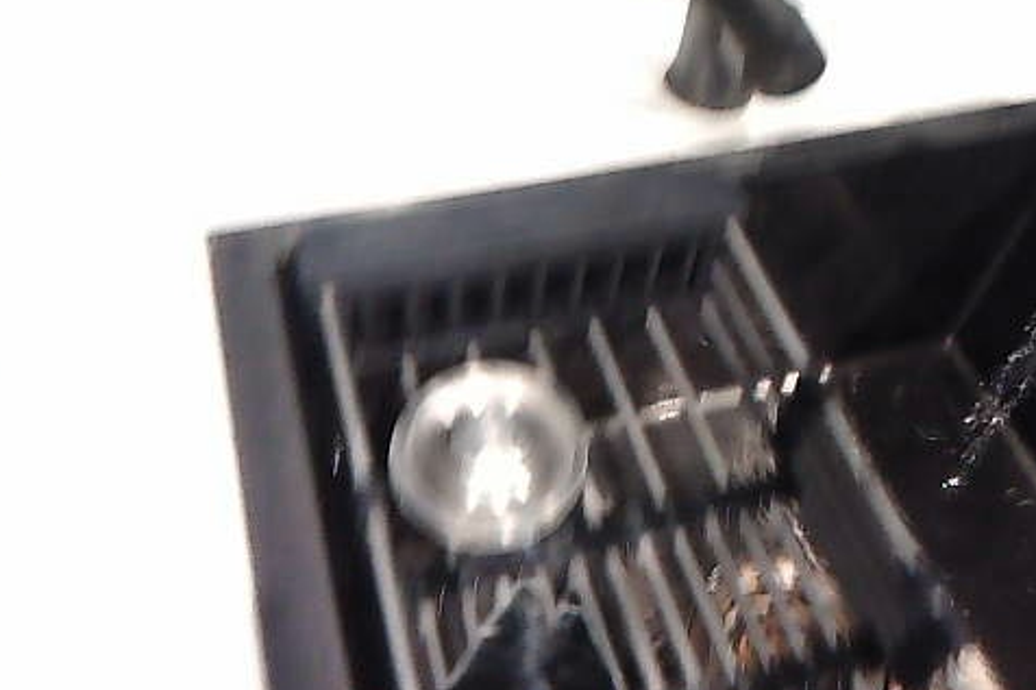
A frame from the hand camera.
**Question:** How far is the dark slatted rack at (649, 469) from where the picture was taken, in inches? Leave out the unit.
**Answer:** 18.0

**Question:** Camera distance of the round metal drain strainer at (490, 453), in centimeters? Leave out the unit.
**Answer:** 43.6

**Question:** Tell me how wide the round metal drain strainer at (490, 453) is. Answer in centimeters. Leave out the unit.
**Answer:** 8.5

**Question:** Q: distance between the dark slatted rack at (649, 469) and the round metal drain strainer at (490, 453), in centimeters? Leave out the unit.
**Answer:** 7.4

